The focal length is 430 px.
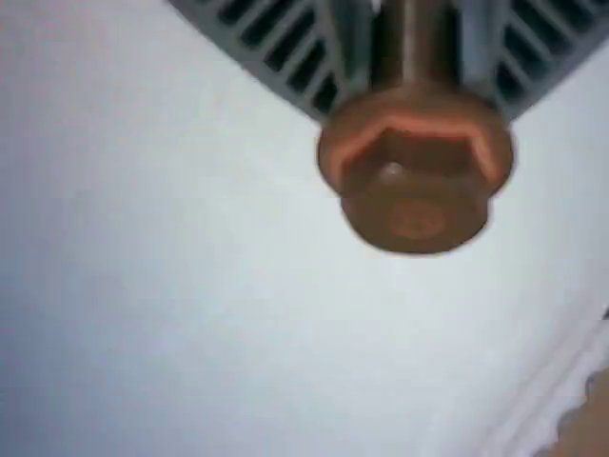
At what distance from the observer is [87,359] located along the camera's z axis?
231 millimetres

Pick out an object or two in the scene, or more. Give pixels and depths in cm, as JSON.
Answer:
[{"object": "copper bolt", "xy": [414, 175], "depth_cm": 5.8}]

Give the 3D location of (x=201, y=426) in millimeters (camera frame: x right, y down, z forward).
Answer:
(-57, 110, 239)

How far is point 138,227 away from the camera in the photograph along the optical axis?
0.24 meters

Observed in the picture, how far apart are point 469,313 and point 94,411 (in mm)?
228

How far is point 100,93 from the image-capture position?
248 mm

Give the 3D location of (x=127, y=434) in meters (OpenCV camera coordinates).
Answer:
(-0.095, 0.111, 0.231)

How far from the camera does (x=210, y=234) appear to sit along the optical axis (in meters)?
0.25

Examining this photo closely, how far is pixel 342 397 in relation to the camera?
0.840ft

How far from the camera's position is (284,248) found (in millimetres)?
262

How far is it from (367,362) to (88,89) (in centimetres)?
22.9

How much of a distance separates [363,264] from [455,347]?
79mm

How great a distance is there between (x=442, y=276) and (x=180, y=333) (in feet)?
0.55

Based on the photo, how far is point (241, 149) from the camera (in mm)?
264

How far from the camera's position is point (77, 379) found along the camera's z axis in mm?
229
